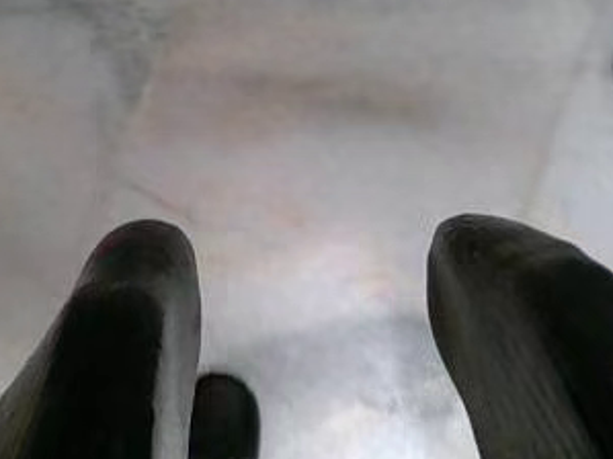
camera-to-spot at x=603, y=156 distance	69.7 cm
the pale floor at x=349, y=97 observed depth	68.5 cm
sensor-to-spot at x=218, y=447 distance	61.7 cm
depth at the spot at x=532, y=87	69.9 cm
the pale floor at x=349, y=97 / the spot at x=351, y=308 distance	17.2 cm
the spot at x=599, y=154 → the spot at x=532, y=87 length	7.7 cm
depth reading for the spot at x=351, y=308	66.8 cm
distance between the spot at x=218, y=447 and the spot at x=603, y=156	38.7 cm
